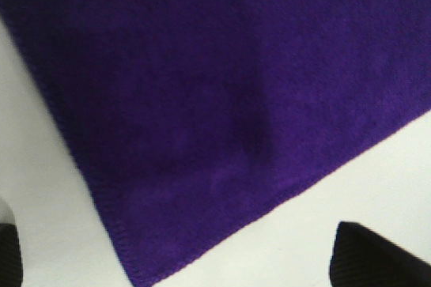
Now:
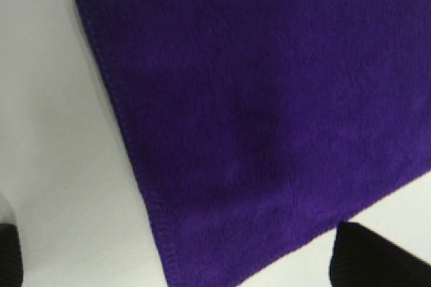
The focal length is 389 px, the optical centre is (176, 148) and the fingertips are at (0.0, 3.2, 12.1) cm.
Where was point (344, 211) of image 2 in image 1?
[306, 178]
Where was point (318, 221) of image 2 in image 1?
[279, 189]
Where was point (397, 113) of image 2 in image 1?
[357, 72]
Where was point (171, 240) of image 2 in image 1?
[118, 217]
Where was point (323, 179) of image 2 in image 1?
[281, 146]
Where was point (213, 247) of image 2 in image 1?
[167, 221]
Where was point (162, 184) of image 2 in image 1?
[101, 158]
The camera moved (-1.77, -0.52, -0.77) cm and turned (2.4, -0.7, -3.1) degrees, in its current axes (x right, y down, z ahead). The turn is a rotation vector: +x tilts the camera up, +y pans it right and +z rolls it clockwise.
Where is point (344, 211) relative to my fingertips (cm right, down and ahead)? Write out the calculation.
Same point in image 1: (306, 178)
Lens distortion: small
Corrected for the turn = (306, 178) rotated by (-2.4, 0.7, 3.1) degrees = (310, 202)
Shift in x = 310 - 344 = -34 px
Pixels from centre = 310 - 176 = 134 px
Depth = (focal length * move right - pixels from centre * move ahead) / shift = (389 * (-1.77) - 134 * (-0.77)) / (-34) = (-688.53 - (-103.18)) / (-34) = -585.35 / (-34) = 17.2 cm
Right of the camera: about 7.3 cm
Down from the camera: about 2.7 cm
From the fingertips = (right, down, depth) - fingertips = (7.3, 2.7, 17.2) - (0.0, 3.2, 12.1) = (7.3, -0.5, 5.1) cm
Between the fingers? no
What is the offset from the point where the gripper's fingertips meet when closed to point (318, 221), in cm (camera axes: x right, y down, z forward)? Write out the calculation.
Same point in image 1: (279, 189)
Lens distortion: small
Corrected for the turn = (279, 189) rotated by (-2.4, 0.7, 3.1) degrees = (282, 211)
Shift in x = 282 - 318 = -36 px
Pixels from centre = 282 - 176 = 106 px
Depth = (focal length * move right - pixels from centre * move ahead) / shift = (389 * (-1.77) - 106 * (-0.77)) / (-36) = (-688.53 - (-81.62)) / (-36) = -606.91 / (-36) = 16.9 cm
Right of the camera = (x - centre x) * depth / focal length = (318 - 176) * 16.9 / 389 = 6.2 cm
Down from the camera = (y - centre y) * depth / focal length = (221 - 148) * 16.9 / 389 = 3.2 cm
From the fingertips = (right, down, depth) - fingertips = (6.2, 3.2, 16.9) - (0.0, 3.2, 12.1) = (6.2, 0.0, 4.8) cm
Between the fingers? no
